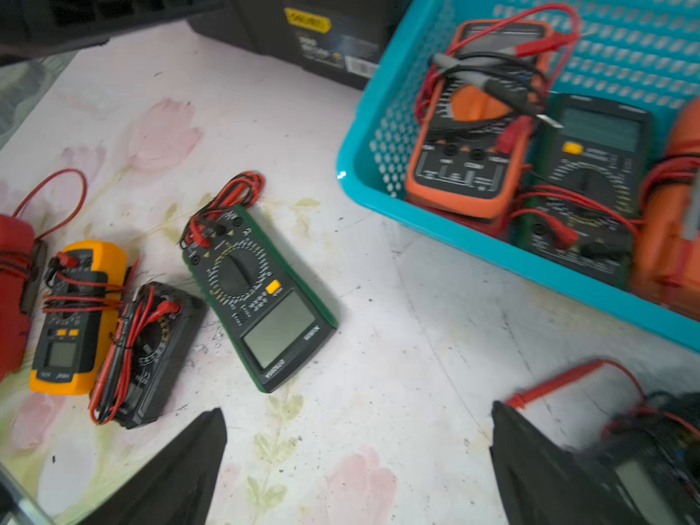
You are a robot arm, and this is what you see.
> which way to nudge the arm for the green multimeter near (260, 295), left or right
Left.
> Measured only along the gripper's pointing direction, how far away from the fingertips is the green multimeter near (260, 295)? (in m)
Roughly 0.171 meters.
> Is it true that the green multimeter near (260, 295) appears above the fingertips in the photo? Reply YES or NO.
YES.
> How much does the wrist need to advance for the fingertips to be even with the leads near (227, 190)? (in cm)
Roughly 27.0 centimeters.
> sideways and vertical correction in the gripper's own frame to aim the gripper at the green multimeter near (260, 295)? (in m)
It's 0.089 meters left and 0.067 meters down in the gripper's frame.
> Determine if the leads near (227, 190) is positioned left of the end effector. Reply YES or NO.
YES.
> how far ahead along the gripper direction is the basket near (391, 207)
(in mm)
Close to 126 millimeters.
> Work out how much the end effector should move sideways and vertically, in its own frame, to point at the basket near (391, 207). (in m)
The alignment correction needed for the basket near (391, 207) in the end effector's frame is 0.024 meters right and 0.029 meters up.
